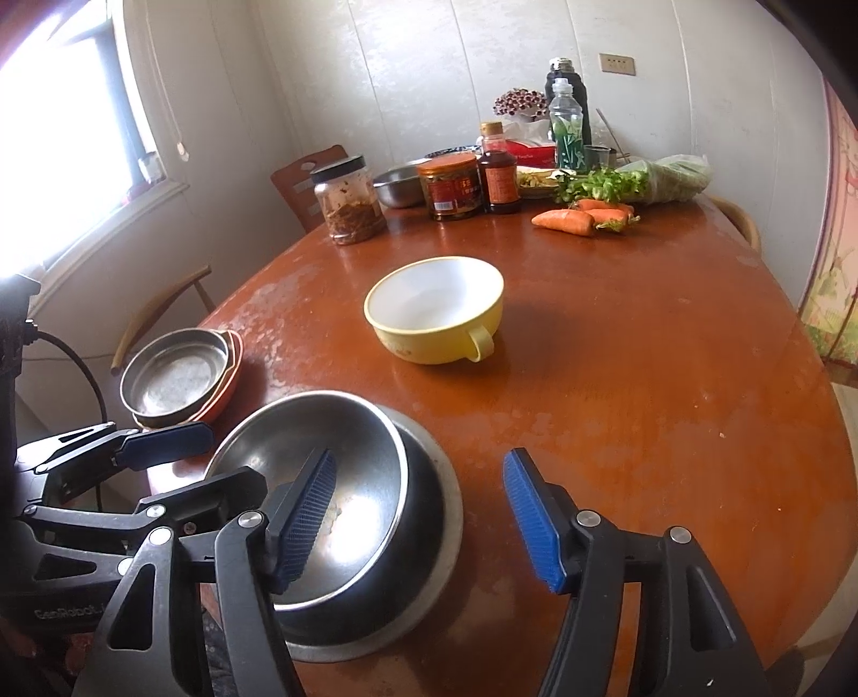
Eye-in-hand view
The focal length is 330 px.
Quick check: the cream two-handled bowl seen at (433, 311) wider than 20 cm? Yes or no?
No.
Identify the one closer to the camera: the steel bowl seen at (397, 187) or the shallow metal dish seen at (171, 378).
The shallow metal dish.
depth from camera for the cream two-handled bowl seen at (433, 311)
Approx. 304 mm.
